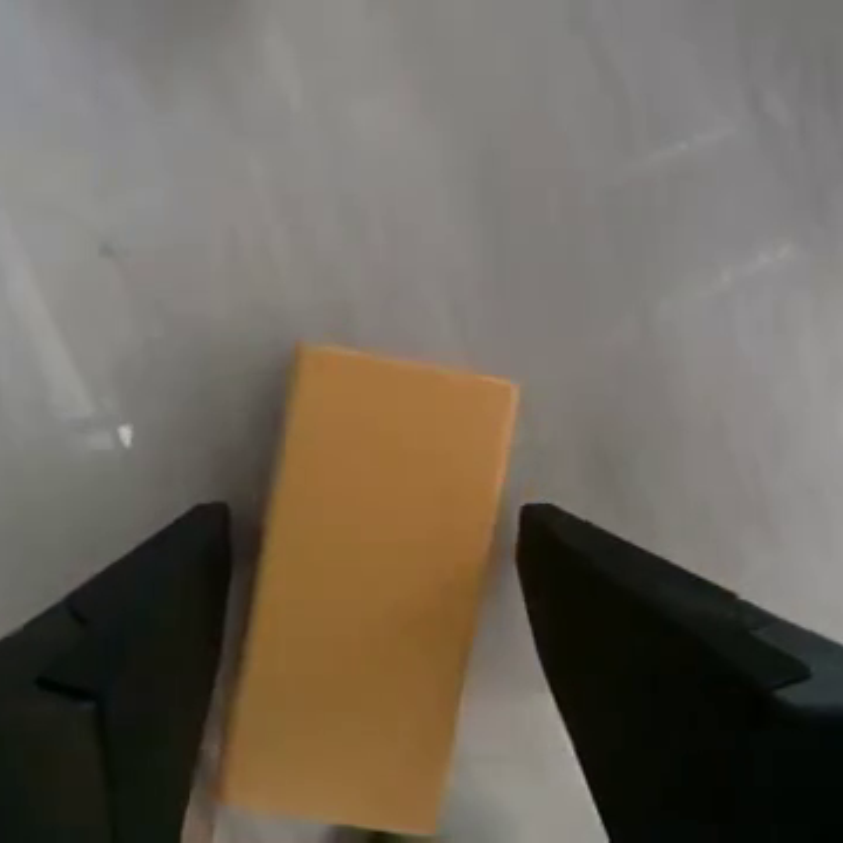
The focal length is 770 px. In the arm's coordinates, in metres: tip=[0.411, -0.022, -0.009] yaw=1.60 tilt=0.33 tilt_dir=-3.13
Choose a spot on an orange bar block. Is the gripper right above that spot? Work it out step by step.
Orange bar block: pixel (373, 598)
Going straight down, the gripper lands at: (393, 549)
Gap right in the picture ≈ -0.004 m
Gap up in the picture ≈ -0.003 m
Picture right, in the arm's axes = (cos(yaw), sin(yaw)) = (cos(1.60), sin(1.60)) = (-0.029, 1.000)
Picture up, in the arm's axes = (-sin(yaw), cos(yaw)) = (-1.000, -0.029)
Move = gap right × picture right + gap up × picture up = -0.004 × (-0.029, 1.000) + (-0.003) × (-1.000, -0.029) = (0.003, -0.004) m
Target = tip + move = (0.411, -0.022) + (0.003, -0.004) = (0.414, -0.026) m
Distance to move = √(0.003² + (-0.004)²) = 0.005 m
Lined up (within 0.02 m)? 0.005 < 0.02, so yes
